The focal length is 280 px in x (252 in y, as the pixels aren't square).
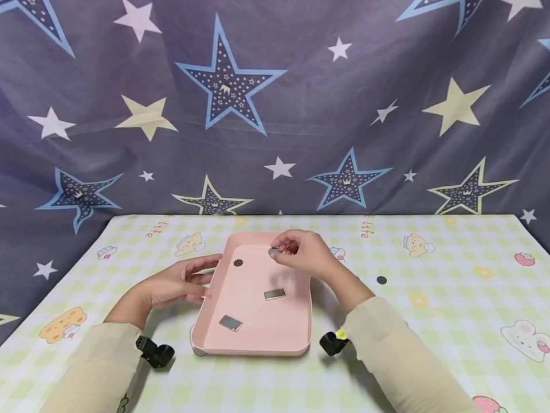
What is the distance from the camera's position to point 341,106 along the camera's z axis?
1.513 ft

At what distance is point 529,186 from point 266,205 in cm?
60.6

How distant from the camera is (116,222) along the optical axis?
75.4 cm

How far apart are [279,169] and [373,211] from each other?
284mm

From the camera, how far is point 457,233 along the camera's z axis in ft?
2.00

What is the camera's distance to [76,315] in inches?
21.37

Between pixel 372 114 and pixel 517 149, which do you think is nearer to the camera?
pixel 372 114

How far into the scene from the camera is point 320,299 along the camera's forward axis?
1.631 feet

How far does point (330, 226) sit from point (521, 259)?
15.88 inches

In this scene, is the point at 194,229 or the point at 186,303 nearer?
the point at 186,303

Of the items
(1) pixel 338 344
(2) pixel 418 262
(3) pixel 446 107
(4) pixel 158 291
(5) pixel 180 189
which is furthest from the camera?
(5) pixel 180 189

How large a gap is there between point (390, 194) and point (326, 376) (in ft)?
1.44

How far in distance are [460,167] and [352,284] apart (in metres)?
0.40

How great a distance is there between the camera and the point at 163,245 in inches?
26.48

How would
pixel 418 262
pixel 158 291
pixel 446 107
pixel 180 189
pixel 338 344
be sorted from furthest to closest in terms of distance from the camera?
pixel 180 189, pixel 418 262, pixel 446 107, pixel 158 291, pixel 338 344

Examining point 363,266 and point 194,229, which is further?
point 194,229

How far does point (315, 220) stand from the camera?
0.69 m

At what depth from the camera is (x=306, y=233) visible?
456mm

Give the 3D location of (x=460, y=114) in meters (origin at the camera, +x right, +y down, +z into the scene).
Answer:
(0.343, -0.189, 0.485)

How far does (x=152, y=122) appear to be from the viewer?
1.956 feet

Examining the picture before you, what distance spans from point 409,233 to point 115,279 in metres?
0.65

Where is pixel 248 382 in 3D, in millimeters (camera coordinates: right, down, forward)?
(-37, 284, 411)

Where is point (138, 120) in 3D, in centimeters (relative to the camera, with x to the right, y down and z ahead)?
(-26.6, -18.6, 57.6)
